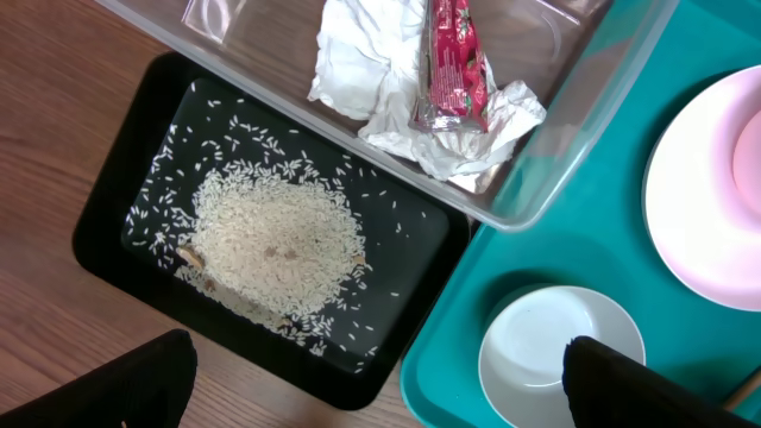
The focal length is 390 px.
From the wrist cam's point of view, where is the black tray at pixel (x=331, y=382) relative to the gripper's aim, horizontally and vertically? Answer in cm.
4.4 cm left; 20.3 cm down
The gripper needs to line up with the white bowl at pixel (x=561, y=313); what side-to-side move does that take? Answer in cm.
15.1 cm right
Work out how much the end effector should move sideways and vertically to point at the red wrapper at pixel (x=453, y=96). Answer in cm.
4.8 cm right; 3.0 cm up
